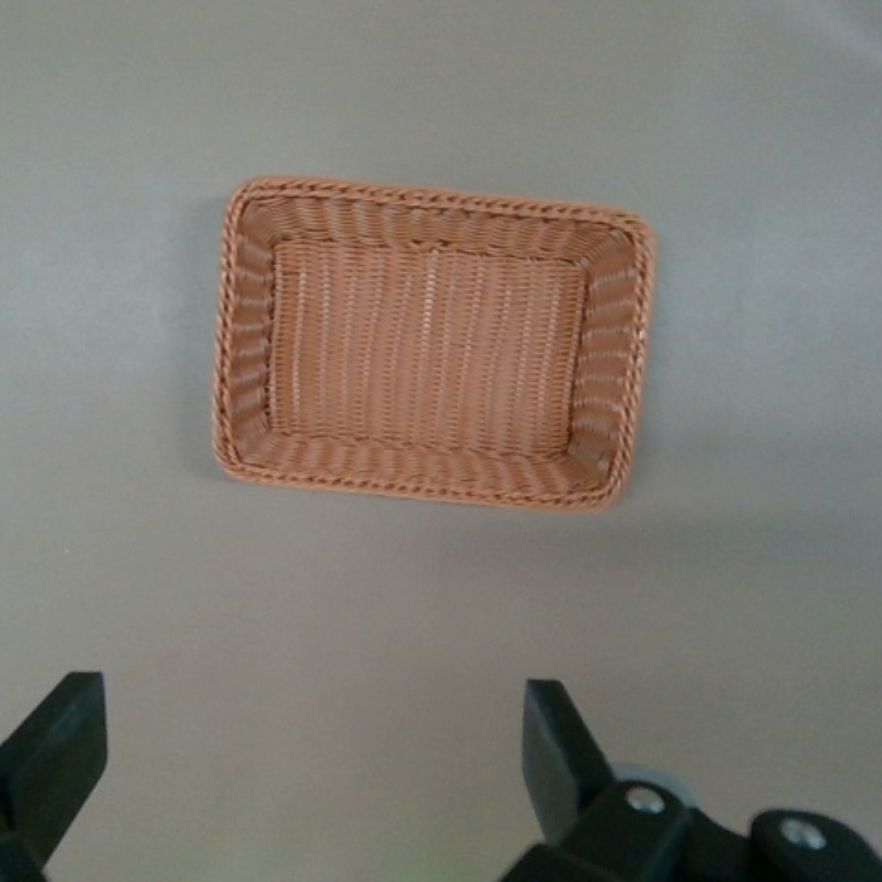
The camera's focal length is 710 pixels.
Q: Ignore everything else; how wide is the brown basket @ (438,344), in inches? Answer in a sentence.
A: In reality, the brown basket @ (438,344) is 13.5 inches wide.
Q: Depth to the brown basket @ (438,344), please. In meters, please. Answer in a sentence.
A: The z-distance from the camera to the brown basket @ (438,344) is 0.632 meters.
